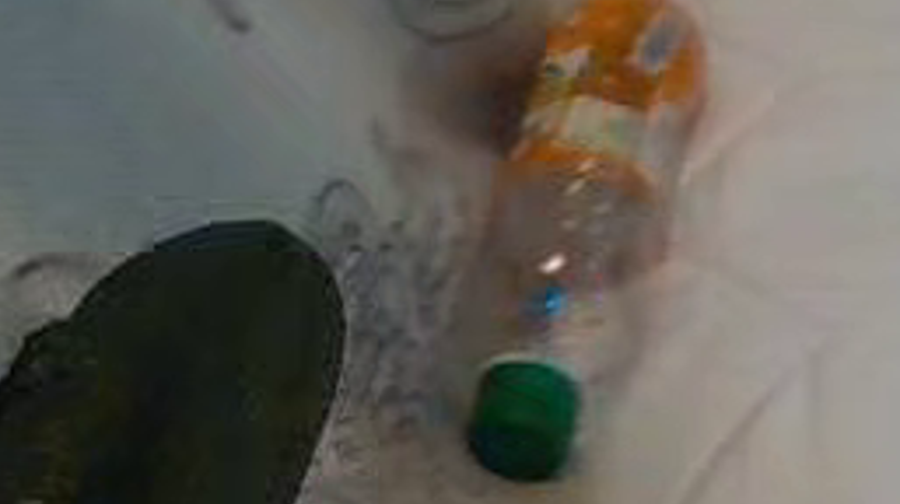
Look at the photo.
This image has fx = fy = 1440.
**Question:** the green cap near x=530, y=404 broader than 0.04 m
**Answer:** No.

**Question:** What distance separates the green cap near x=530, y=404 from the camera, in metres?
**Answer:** 0.387 m.

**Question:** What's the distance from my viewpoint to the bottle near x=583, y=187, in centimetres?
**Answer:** 43.8 cm.

